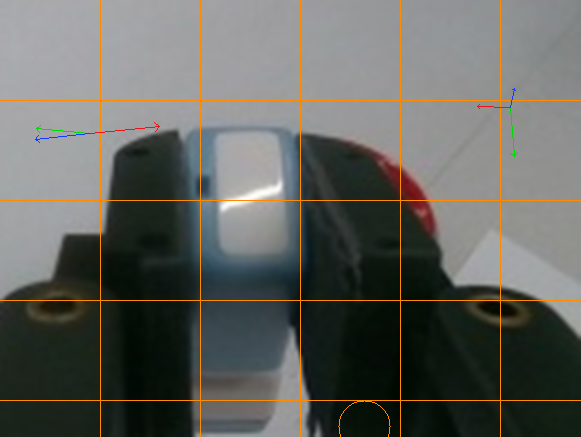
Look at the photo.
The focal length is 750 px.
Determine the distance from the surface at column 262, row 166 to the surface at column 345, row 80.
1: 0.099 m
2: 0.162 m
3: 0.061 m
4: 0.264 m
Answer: 4
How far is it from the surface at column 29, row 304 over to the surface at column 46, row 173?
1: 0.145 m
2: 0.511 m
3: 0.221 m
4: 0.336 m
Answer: 3
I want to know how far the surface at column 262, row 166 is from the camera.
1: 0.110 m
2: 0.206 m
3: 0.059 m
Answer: 1
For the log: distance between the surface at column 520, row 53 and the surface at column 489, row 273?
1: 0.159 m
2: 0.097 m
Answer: 1
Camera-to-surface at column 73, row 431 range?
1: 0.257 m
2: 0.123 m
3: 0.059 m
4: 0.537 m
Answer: 3
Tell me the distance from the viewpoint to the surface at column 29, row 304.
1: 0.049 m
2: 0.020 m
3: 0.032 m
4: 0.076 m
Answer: 4
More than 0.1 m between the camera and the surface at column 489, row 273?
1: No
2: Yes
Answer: 2
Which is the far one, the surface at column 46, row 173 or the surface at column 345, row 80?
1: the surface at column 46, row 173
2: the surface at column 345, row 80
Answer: 2
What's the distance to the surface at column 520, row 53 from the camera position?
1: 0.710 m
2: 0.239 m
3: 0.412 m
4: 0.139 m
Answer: 3
